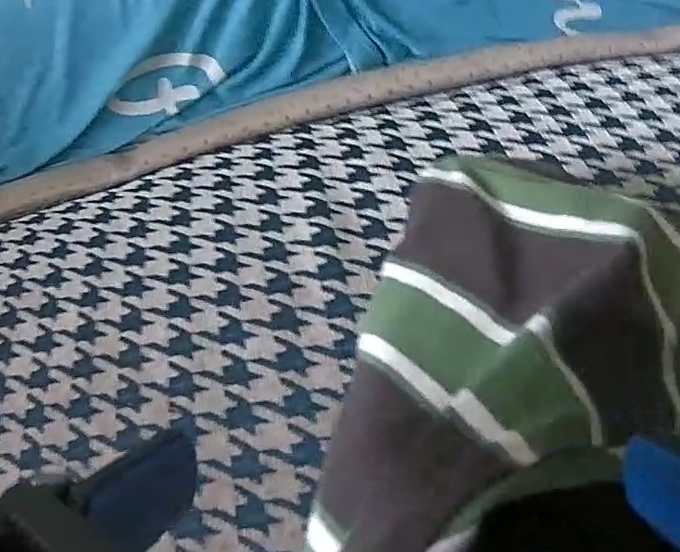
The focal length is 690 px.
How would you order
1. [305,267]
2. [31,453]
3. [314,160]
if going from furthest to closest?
[314,160] > [305,267] > [31,453]

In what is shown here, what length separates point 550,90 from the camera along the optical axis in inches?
16.30

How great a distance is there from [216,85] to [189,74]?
1.9 centimetres

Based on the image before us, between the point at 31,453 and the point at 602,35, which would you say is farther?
the point at 602,35

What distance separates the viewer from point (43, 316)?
13.20 inches

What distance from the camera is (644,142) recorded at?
0.364 m

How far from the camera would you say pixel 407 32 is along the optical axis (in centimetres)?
42.6

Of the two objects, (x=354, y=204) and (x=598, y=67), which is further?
(x=598, y=67)

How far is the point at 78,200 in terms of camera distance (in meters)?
0.412

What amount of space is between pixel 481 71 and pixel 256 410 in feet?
0.887

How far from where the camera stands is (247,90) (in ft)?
1.406

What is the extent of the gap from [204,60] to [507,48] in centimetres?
20.0

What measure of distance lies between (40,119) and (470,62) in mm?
285

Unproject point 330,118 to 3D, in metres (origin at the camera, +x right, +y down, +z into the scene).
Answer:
(-0.007, -0.099, 0.426)

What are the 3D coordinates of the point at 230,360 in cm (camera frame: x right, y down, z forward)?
(-4.8, 3.7, 29.8)

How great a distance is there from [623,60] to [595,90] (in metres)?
0.058

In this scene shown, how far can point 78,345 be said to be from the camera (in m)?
0.319

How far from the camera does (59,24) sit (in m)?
0.392

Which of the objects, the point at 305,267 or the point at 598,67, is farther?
the point at 598,67

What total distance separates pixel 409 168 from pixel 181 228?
0.128 m

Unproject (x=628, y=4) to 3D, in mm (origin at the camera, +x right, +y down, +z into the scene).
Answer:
(205, -199, 441)

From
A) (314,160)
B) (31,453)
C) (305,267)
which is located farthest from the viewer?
(314,160)

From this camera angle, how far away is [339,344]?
0.965 ft
